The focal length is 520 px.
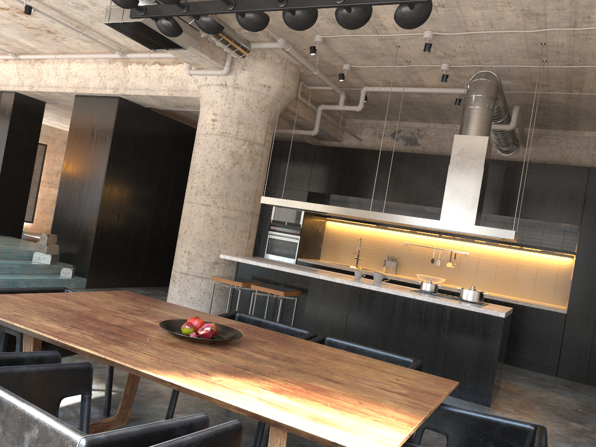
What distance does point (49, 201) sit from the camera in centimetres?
1690

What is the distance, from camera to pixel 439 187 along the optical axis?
8.28m

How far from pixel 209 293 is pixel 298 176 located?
11.1ft

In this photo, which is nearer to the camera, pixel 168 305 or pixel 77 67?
pixel 168 305

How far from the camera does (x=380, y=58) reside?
21.9 feet

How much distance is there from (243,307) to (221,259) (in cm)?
70

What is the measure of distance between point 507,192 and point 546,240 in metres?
1.30

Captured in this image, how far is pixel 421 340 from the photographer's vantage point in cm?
547

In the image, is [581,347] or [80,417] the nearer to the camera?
[80,417]

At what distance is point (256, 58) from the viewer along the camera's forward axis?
669 centimetres

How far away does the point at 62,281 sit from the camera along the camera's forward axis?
7.57 metres

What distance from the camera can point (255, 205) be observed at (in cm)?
716

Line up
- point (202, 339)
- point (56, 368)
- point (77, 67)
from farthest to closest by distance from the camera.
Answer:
1. point (77, 67)
2. point (202, 339)
3. point (56, 368)

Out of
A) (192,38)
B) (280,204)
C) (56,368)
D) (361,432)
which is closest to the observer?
(361,432)

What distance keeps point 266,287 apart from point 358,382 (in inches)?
149

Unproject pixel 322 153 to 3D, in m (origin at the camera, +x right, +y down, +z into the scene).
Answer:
(0.44, -1.26, 9.26)

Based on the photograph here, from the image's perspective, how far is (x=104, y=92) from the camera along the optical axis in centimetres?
798

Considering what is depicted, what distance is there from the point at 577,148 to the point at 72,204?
8.19 meters

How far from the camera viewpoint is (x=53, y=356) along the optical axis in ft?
7.29

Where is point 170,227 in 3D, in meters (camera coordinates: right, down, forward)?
(-2.34, 0.08, 9.47)

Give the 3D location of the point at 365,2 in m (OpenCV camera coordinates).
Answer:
(0.32, -1.04, 2.42)

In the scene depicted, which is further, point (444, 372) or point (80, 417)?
point (444, 372)

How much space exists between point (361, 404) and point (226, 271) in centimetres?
501
